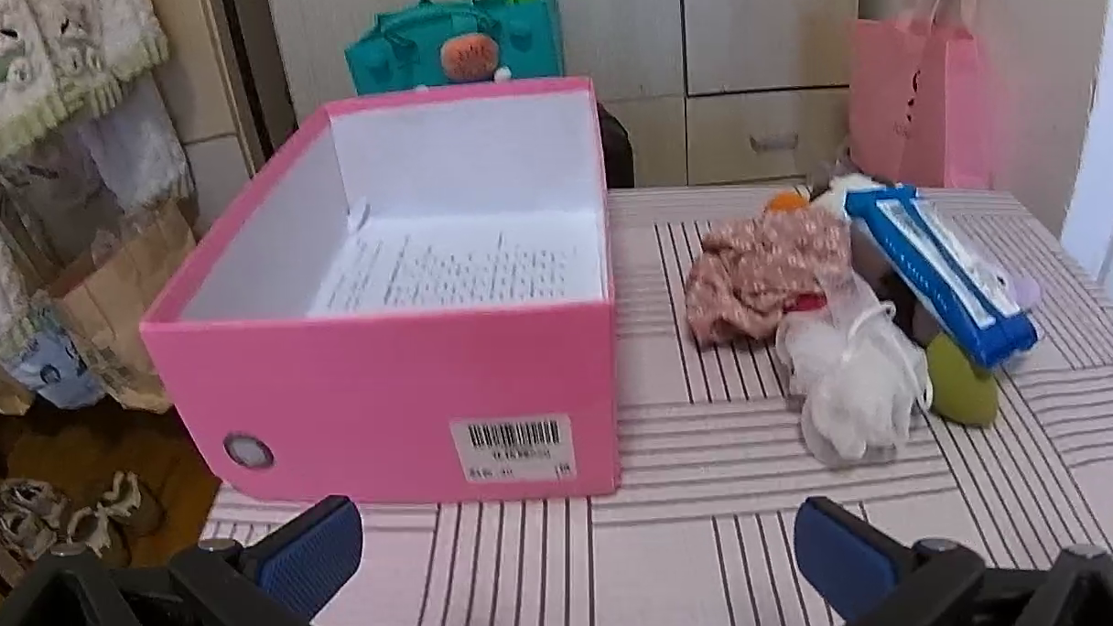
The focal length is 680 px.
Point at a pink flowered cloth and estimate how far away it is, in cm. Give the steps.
Pixel: (754, 266)
Endpoints: (685, 287), (849, 262)
Apparent size = √((849 - 685)² + (287 - 262)²) = 166 px
Actual size ≈ 9.4 cm
Depth = focal length × actual size / apparent size = 680 × 9.4 / 166 = 38.5 cm
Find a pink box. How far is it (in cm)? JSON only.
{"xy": [393, 320], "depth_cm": 24.4}
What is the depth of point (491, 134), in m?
0.486
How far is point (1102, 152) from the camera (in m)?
0.576
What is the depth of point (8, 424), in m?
1.294
